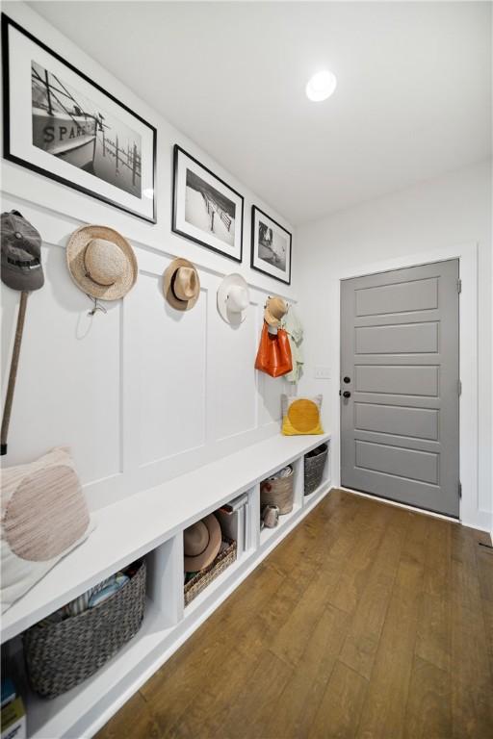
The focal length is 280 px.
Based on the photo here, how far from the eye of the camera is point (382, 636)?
121 cm

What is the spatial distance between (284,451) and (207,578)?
0.96 meters

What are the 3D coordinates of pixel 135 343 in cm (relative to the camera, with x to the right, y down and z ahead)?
(-59, -14, 147)

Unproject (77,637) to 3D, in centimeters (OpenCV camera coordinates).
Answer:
(-57, 91, 94)

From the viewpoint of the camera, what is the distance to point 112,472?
4.52 feet

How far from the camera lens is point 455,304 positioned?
2.07 metres

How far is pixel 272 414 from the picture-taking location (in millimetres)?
2549

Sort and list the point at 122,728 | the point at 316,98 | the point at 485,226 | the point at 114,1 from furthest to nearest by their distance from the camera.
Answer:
the point at 485,226 → the point at 316,98 → the point at 114,1 → the point at 122,728

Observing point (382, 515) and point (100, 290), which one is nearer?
point (100, 290)

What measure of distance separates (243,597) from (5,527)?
1.15 meters

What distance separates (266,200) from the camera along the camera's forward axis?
2.46 metres

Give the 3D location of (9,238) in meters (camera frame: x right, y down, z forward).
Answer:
(-0.86, -0.48, 1.00)

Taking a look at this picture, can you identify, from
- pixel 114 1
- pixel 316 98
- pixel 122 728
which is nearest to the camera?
pixel 122 728

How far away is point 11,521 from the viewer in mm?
833

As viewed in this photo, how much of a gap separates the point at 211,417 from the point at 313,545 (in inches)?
42.1

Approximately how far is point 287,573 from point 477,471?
5.08 feet

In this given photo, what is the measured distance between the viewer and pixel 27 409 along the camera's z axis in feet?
3.65

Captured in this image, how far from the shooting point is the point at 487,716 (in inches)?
37.1

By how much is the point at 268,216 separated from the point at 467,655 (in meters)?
2.97

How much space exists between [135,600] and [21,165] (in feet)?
5.87

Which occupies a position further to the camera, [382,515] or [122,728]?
[382,515]

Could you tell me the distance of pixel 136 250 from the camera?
4.87 feet
